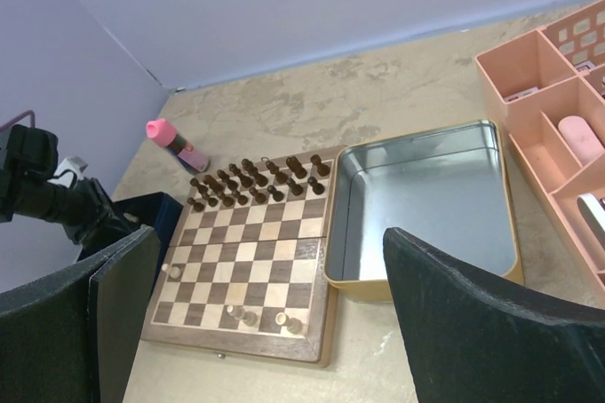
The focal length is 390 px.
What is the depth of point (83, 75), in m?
0.842
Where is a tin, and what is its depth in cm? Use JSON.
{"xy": [423, 199], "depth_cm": 45.3}
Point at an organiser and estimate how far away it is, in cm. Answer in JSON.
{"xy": [565, 110], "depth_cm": 36.4}
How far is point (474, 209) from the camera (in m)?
0.416
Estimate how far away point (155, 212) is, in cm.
72.3
